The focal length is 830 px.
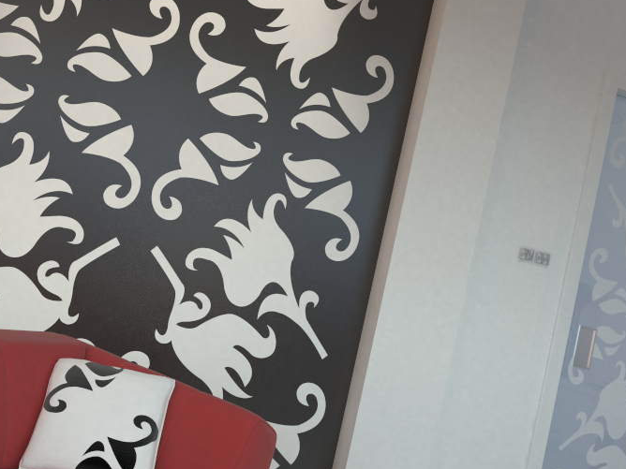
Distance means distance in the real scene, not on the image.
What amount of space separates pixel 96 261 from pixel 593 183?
2575 millimetres

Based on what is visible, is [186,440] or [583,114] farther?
[583,114]

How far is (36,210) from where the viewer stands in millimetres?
3808

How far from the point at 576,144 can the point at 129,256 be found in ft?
7.81

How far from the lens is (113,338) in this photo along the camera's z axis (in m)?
3.89

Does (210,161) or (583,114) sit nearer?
(210,161)

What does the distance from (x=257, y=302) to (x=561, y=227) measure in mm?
1647

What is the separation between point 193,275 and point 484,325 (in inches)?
59.3

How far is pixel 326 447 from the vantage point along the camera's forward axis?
4135 millimetres

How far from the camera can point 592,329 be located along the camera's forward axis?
4.56m

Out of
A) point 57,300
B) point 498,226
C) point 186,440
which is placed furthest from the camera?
point 498,226

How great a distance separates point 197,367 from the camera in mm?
3985

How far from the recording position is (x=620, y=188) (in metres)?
4.60

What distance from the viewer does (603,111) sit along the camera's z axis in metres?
4.45

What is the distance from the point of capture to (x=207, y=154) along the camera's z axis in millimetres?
3992

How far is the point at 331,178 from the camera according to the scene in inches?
163

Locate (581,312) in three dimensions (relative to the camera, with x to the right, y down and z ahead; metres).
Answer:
(1.42, 0.41, 4.55)

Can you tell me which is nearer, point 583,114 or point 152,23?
point 152,23

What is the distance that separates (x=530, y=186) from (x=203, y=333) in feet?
6.05

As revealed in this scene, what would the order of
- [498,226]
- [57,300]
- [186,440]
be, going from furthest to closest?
[498,226]
[57,300]
[186,440]

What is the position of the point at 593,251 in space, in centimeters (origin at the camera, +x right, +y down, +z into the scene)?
(150, 9, 456)

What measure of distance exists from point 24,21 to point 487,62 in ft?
7.33

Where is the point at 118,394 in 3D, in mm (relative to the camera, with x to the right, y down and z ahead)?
(-615, 507, 2613)
